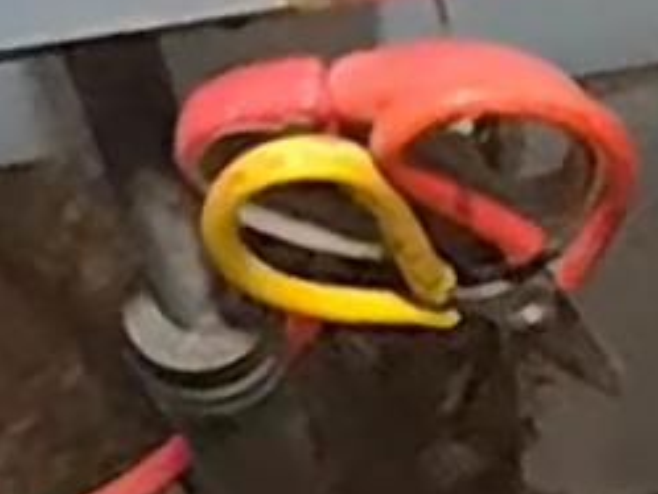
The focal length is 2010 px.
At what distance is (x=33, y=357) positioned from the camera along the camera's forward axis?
52.54 inches

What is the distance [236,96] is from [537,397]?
1.694ft

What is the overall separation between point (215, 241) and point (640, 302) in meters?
0.421

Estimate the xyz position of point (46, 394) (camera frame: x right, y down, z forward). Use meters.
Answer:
(-0.180, 0.096, 1.320)

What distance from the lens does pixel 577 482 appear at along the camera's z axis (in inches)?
42.13

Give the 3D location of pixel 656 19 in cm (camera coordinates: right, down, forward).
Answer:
(10.7, -7.5, 65.6)

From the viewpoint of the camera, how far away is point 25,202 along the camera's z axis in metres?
1.391

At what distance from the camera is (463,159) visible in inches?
18.96

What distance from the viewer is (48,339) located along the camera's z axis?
52.70 inches

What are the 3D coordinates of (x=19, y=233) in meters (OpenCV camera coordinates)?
(-0.205, -0.008, 1.382)

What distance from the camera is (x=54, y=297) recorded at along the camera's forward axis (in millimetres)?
1356

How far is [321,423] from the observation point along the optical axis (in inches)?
49.45

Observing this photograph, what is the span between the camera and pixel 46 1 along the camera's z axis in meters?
0.428

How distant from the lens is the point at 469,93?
17.50 inches

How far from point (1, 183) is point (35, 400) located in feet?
0.551
